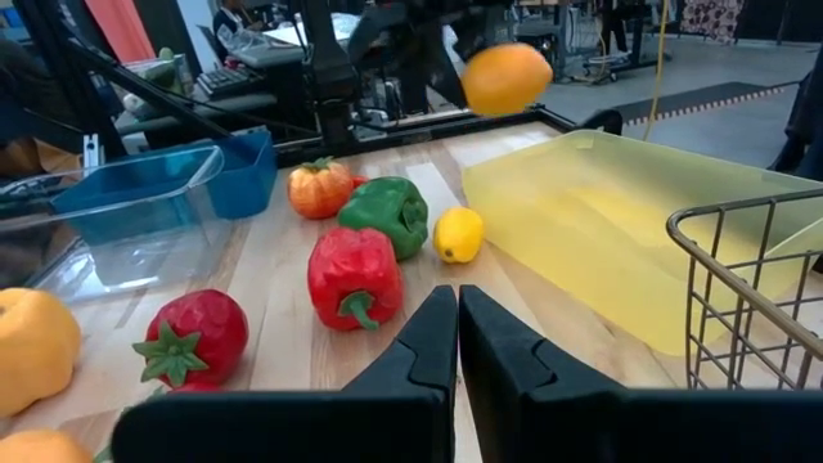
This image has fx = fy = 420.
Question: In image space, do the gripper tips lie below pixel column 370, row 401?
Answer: no

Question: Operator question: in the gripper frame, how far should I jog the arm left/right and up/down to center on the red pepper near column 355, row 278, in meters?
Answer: left: 0.056 meters, down: 0.080 meters

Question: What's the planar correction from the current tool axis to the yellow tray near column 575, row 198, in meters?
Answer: right: 0.171 meters, down: 0.074 meters

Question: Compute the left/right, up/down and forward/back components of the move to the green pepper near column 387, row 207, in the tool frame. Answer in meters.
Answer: left: 0.039 meters, down: 0.056 meters, forward: 0.272 meters

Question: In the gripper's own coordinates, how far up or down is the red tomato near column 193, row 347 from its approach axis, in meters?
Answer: down: 0.109 meters

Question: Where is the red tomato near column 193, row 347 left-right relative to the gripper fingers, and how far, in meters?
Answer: left: 0.158 meters

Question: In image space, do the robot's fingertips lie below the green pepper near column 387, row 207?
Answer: yes

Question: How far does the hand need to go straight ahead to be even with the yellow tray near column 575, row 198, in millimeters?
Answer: about 371 millimeters

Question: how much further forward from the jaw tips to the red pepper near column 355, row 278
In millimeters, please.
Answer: about 176 millimeters

